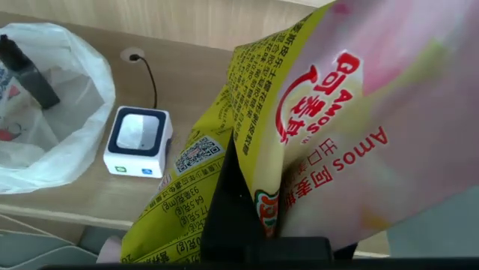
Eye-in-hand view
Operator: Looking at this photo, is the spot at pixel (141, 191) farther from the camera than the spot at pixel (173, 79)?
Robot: No
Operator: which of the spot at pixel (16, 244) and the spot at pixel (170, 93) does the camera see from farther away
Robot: spot at pixel (16, 244)
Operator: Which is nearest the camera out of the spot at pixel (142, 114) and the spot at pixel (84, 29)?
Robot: spot at pixel (142, 114)
